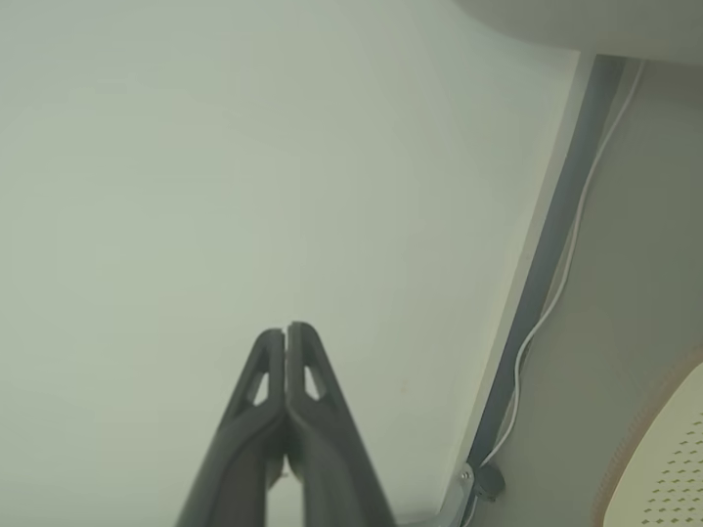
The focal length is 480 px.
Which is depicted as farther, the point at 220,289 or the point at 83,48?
the point at 220,289

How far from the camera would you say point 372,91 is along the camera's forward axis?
64.4 cm

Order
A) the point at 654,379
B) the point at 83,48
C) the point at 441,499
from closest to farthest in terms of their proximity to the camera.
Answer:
the point at 83,48, the point at 654,379, the point at 441,499

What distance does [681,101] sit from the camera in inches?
24.51

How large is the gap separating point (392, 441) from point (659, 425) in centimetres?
56.7

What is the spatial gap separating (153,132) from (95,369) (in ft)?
1.28

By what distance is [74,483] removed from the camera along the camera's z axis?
0.81m

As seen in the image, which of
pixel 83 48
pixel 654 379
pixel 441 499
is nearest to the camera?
pixel 83 48

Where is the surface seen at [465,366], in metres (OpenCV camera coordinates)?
(0.202, 0.186, 0.902)

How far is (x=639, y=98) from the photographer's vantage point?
682 mm

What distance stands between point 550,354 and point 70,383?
30.95 inches

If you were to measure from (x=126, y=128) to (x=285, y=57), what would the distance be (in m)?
0.21

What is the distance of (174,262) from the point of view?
674mm

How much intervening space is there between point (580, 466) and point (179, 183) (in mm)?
725

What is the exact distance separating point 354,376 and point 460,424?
0.27 meters

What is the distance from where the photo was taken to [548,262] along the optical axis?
0.82 meters

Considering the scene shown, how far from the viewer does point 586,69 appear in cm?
69.6

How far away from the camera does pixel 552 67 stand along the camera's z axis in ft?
2.28

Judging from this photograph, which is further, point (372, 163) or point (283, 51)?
point (372, 163)

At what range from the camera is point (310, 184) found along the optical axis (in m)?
0.68

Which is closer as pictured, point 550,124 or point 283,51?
point 283,51

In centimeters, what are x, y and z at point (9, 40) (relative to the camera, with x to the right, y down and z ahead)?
(-38.4, -25.3, 50.4)

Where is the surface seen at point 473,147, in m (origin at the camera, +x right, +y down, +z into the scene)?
(0.166, -0.162, 0.716)
